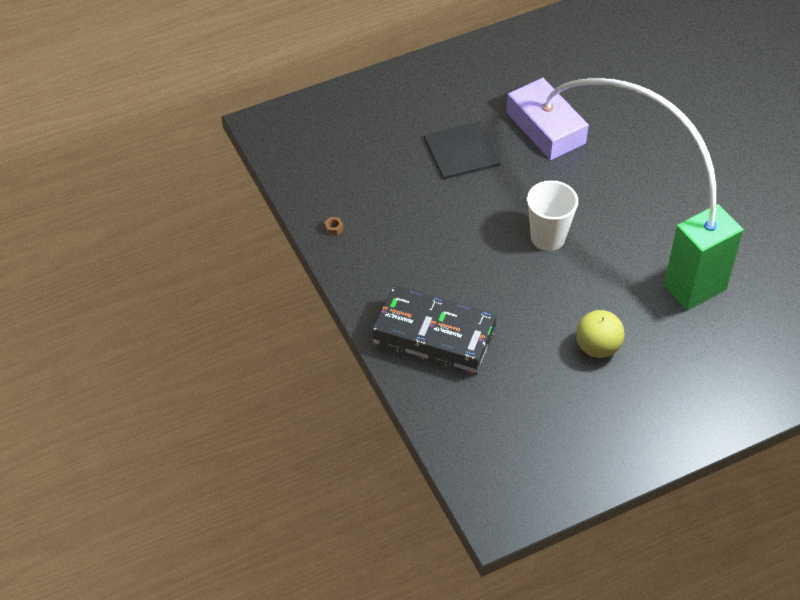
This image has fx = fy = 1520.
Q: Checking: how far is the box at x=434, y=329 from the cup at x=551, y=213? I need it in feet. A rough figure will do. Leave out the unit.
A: 1
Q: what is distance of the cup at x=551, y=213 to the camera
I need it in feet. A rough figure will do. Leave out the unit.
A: 8
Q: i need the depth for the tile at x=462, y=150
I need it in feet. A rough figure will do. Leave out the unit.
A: 8
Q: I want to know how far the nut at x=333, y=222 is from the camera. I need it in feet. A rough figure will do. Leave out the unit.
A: 8
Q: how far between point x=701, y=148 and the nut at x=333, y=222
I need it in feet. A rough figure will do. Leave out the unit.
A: 2
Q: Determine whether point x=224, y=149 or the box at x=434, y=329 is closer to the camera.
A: box at x=434, y=329
